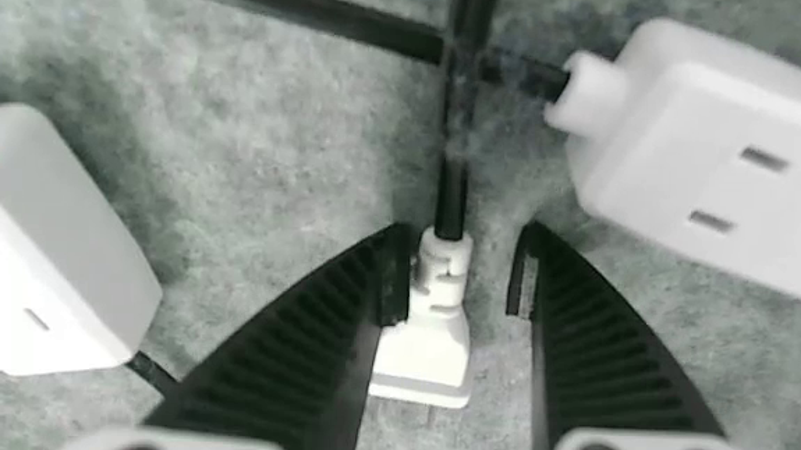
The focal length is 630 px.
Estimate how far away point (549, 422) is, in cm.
8.2
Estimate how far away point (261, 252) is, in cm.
13.2
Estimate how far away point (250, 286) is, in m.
0.138
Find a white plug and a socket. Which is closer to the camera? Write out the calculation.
White plug: at (425, 348), depth ≈ 13.1 cm
Socket: at (739, 188), depth ≈ 9.2 cm
Compare the depths: 9.2 < 13.1
Closer to the camera: socket
